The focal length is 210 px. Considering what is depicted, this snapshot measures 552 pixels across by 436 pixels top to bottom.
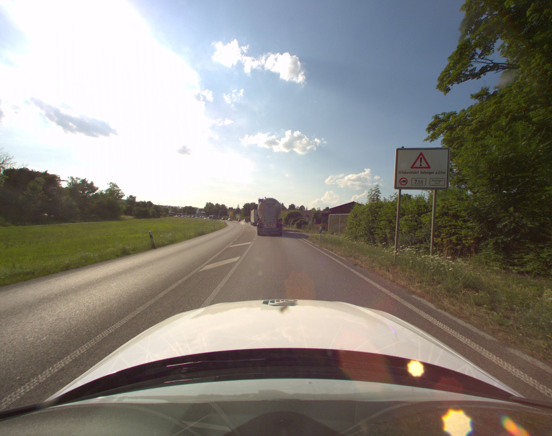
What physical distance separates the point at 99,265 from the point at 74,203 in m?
64.8

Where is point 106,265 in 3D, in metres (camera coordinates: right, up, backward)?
(-6.12, -1.71, -7.71)

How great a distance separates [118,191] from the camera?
80140 millimetres

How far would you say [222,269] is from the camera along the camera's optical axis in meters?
6.67

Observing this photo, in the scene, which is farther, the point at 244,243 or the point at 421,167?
the point at 244,243

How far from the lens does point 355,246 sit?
32.5 feet

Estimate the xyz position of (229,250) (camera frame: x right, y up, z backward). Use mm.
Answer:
(-2381, -1655, -10864)

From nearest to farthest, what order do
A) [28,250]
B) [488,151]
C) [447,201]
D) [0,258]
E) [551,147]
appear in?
[488,151] < [447,201] < [551,147] < [0,258] < [28,250]

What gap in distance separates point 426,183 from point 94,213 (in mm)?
87468

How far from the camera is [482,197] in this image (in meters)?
6.40

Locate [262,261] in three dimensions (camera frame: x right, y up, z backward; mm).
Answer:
(-494, -1596, -7946)

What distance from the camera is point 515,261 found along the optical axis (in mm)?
5888

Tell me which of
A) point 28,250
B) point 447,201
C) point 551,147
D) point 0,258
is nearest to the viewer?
point 447,201

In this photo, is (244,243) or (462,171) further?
(244,243)

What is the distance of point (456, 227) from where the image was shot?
7759mm

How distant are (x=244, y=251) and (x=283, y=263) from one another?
3.44 m

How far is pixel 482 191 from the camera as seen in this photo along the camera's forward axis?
21.6ft

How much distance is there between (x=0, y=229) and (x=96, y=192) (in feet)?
184

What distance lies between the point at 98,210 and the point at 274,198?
237 feet

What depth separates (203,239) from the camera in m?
17.9

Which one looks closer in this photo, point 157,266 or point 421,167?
point 421,167

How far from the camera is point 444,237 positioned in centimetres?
810

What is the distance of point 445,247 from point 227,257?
27.9 feet
